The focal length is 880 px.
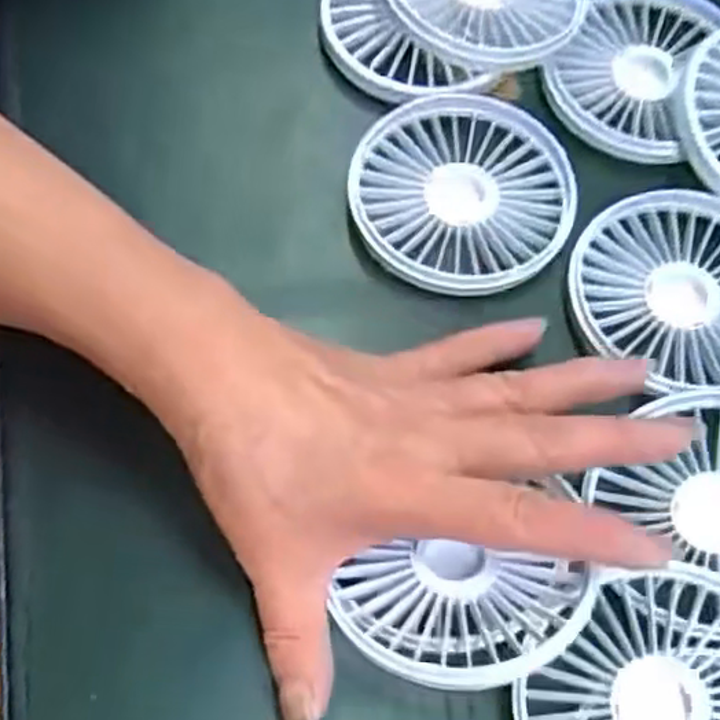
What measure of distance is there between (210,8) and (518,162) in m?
0.16

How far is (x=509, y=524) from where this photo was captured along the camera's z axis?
0.27 meters

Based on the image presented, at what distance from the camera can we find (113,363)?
10.72 inches

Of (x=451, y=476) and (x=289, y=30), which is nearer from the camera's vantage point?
(x=451, y=476)

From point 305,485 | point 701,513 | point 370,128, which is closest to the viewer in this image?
point 305,485

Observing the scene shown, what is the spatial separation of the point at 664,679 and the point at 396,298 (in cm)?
17.1

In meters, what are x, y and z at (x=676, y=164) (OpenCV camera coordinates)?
(0.129, -0.077, 0.383)

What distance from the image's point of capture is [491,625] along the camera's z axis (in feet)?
0.91

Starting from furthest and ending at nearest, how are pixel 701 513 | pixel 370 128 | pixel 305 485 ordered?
pixel 370 128 > pixel 701 513 > pixel 305 485

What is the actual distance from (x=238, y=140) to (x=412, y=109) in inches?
2.93

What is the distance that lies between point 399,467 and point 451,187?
150mm

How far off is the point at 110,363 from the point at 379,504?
0.10m

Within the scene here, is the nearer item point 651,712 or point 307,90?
point 651,712

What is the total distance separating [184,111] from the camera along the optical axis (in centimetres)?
39.4

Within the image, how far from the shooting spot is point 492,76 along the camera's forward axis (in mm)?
389

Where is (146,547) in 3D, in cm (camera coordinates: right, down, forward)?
(-7.7, 6.8, 30.7)

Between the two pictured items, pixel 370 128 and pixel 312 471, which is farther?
pixel 370 128

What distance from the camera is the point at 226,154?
38.6 cm

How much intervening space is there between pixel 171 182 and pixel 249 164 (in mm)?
34

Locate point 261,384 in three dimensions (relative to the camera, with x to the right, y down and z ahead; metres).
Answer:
(-0.030, 0.008, 0.266)

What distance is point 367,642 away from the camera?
0.26m

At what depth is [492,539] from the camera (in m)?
0.27

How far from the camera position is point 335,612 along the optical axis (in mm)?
268
